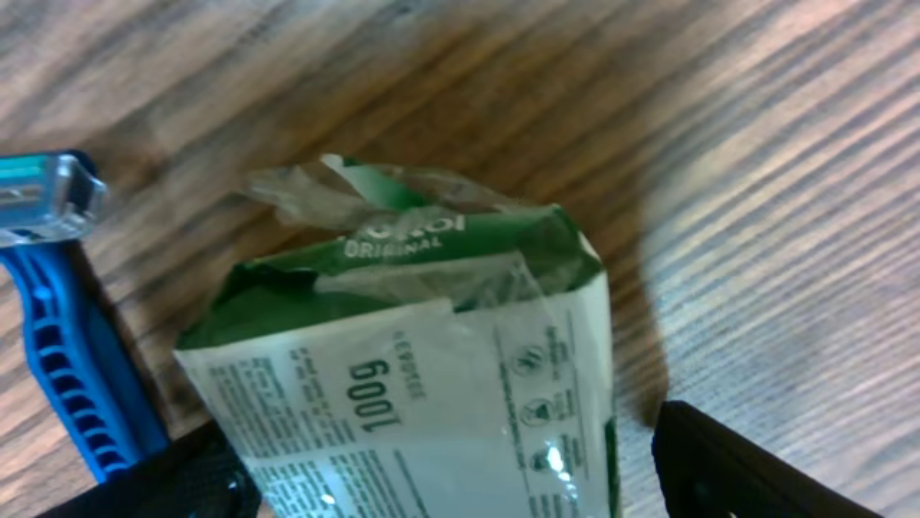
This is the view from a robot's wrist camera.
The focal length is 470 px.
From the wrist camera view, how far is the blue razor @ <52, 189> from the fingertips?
76 millimetres from the fingertips.

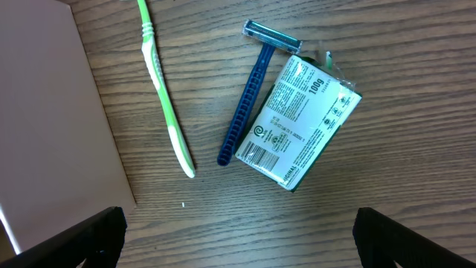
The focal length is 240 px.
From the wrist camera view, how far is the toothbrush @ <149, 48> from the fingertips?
154 millimetres from the fingertips.

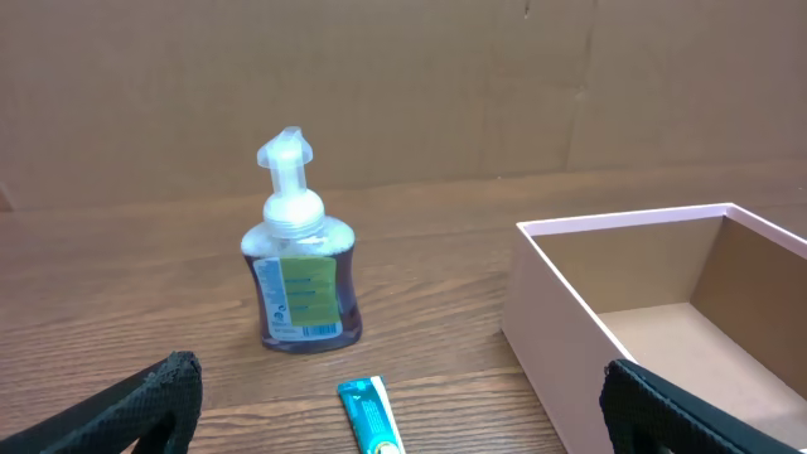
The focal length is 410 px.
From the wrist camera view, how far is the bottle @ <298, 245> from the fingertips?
199 millimetres from the fingertips.

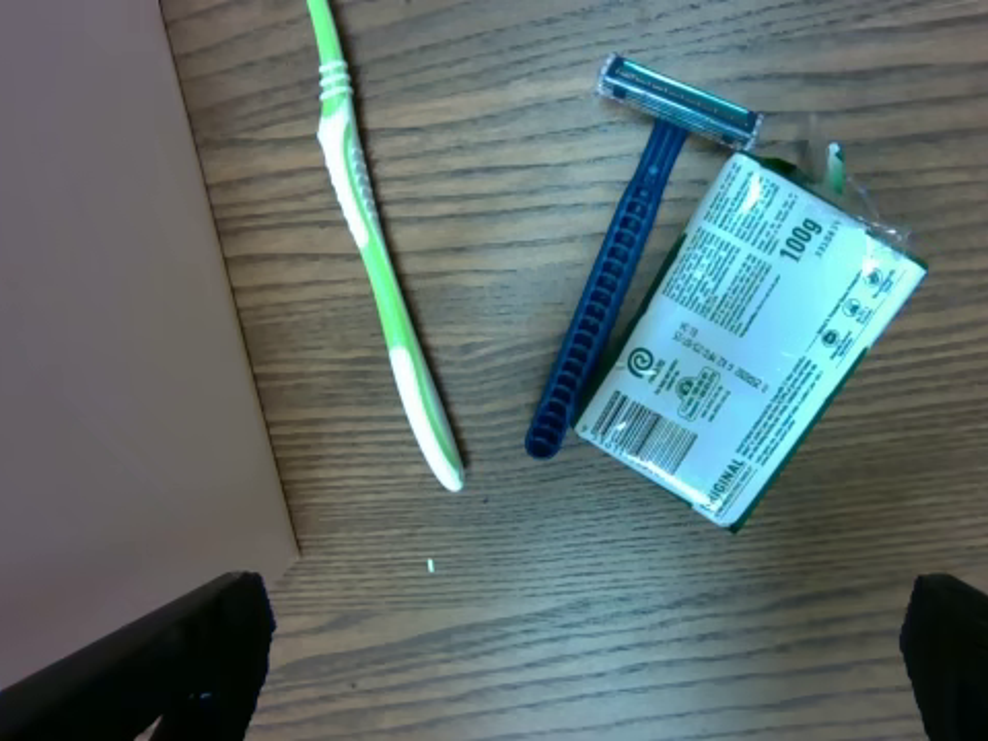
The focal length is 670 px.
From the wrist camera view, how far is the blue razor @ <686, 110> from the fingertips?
130 millimetres from the fingertips.

